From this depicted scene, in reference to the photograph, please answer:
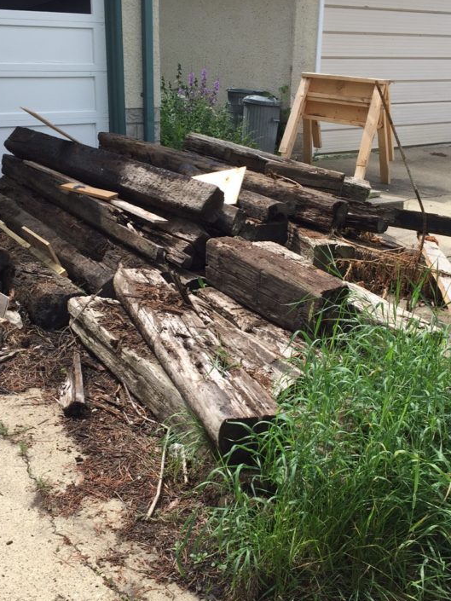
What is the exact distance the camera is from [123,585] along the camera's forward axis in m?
2.61

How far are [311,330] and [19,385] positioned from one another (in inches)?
62.6

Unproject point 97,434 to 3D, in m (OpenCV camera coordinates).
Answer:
(-0.61, 0.64, 3.55)

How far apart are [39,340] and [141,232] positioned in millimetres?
1047

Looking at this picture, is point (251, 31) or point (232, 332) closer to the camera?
point (232, 332)

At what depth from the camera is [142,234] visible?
4999mm

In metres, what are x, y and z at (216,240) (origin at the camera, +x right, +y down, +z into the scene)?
(-0.05, -0.35, 4.47)

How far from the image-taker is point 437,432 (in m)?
2.71

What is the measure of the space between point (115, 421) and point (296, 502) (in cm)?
135

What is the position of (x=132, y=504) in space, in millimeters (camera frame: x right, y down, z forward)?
(-379, 831, 3035)

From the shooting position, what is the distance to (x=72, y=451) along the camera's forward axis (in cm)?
343

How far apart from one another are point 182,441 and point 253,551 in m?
0.79

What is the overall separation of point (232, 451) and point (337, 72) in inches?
334

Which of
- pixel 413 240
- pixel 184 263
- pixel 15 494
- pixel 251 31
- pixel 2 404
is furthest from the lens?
pixel 251 31

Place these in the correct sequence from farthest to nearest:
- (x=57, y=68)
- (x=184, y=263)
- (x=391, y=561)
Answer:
(x=57, y=68) > (x=184, y=263) > (x=391, y=561)

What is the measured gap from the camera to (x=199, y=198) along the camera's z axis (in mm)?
4746

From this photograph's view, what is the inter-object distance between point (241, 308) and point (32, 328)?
4.38 ft

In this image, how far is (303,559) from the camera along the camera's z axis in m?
2.54

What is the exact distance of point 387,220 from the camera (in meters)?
5.46

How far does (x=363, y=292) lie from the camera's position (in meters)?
4.27

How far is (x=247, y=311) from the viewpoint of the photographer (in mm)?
4134

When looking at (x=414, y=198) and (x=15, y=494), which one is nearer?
(x=15, y=494)
